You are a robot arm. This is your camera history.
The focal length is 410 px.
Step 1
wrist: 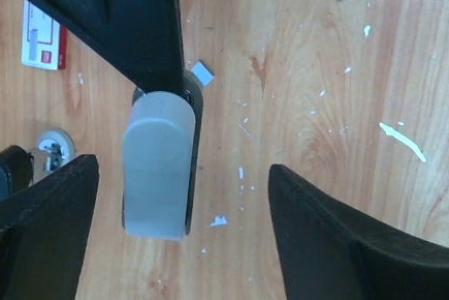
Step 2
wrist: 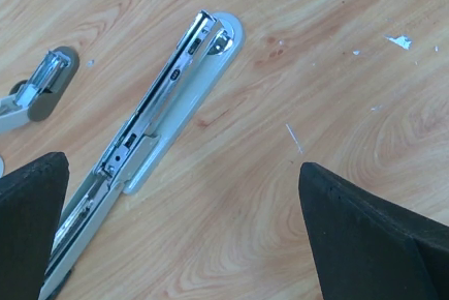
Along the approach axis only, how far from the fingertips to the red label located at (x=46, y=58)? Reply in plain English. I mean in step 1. 16.5 centimetres in the pointing direction.
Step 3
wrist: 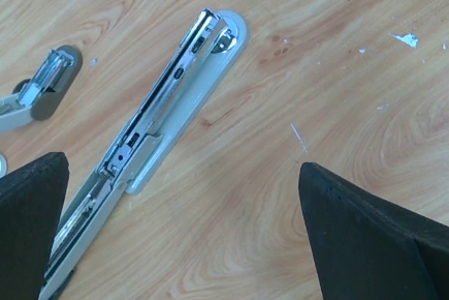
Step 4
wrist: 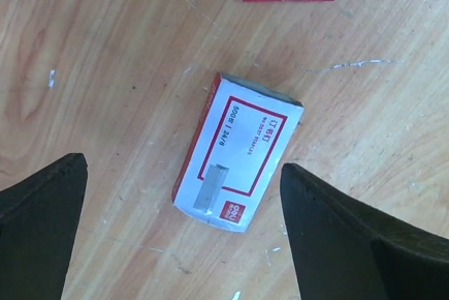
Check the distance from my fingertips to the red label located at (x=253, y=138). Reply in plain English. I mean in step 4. Distance is 4.3 centimetres.
